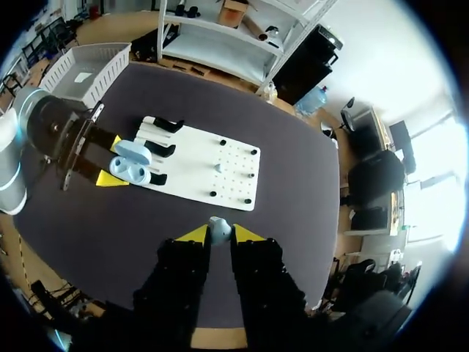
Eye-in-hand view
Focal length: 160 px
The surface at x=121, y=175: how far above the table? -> About 15.3 cm
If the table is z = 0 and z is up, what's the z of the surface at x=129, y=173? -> About 15.5 cm
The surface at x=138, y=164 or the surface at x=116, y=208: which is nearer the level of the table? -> The surface at x=116, y=208
